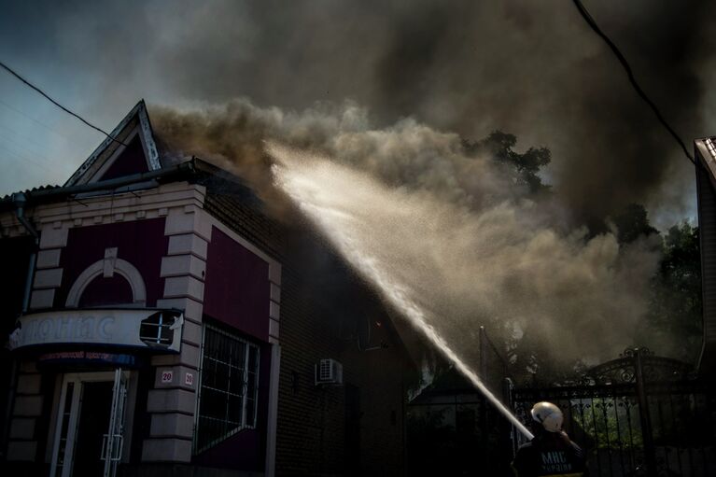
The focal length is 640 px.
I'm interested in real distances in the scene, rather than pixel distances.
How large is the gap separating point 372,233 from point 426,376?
14501 millimetres

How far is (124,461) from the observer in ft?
27.5

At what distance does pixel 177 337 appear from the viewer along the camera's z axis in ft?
28.1

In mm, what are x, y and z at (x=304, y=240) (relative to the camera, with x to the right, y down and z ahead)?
(-1052, 37, 12672)

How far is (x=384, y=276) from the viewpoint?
12969mm

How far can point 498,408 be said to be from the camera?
10.1m

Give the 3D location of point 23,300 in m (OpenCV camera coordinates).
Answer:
(-5.27, 0.97, 10.10)

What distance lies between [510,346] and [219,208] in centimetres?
1682

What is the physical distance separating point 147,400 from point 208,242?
7.94ft

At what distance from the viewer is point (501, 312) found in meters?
19.1

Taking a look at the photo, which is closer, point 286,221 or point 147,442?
point 147,442

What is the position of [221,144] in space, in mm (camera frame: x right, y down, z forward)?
(-2457, -1700, 11555)

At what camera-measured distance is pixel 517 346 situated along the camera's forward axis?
949 inches

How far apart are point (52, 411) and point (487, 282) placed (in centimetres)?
1074

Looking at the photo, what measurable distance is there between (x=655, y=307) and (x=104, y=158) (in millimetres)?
19374

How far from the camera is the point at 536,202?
18266mm

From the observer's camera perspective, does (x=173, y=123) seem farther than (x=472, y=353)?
No

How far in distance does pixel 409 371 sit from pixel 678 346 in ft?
33.0

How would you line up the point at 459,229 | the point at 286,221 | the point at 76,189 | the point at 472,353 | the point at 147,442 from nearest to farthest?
the point at 147,442 → the point at 76,189 → the point at 286,221 → the point at 459,229 → the point at 472,353

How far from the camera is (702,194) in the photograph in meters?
9.84

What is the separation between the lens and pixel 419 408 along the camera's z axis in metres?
30.9

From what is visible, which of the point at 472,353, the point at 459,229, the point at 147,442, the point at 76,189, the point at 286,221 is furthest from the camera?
the point at 472,353

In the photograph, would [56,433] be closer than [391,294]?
Yes
